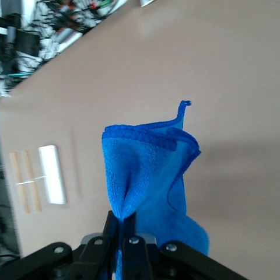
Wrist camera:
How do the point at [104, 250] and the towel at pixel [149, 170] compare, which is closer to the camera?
The point at [104, 250].
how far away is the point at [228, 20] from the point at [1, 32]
105.2 centimeters.
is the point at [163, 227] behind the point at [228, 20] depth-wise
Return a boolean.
False
